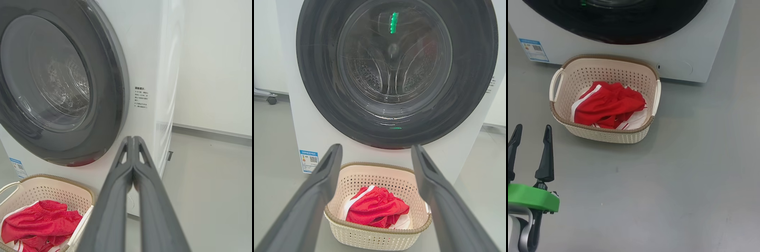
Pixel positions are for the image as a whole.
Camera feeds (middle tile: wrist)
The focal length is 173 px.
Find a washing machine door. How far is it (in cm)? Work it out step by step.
Position in the image: (472, 67)
Edge pixels: (300, 72), (492, 72)
Span in the image = 492 - 300 = 192 px
Physical span: about 45.0 cm
Depth = focal length * physical span / span in the image = 173 * 45.0 / 192 = 40.5 cm
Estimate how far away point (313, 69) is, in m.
0.418
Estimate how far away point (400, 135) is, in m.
0.484
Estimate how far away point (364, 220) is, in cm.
43.5
